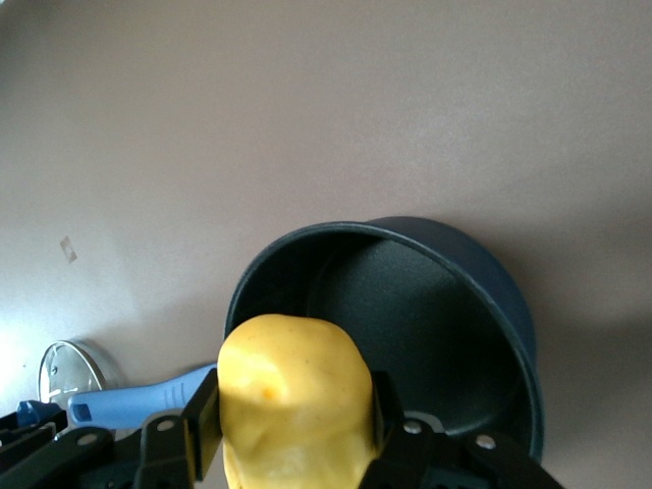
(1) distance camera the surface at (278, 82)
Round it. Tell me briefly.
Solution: Around 29 cm.
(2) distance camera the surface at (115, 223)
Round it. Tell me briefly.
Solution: Around 41 cm.
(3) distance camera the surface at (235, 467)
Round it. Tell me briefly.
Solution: Around 13 cm.
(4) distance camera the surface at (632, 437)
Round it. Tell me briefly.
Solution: Around 21 cm.
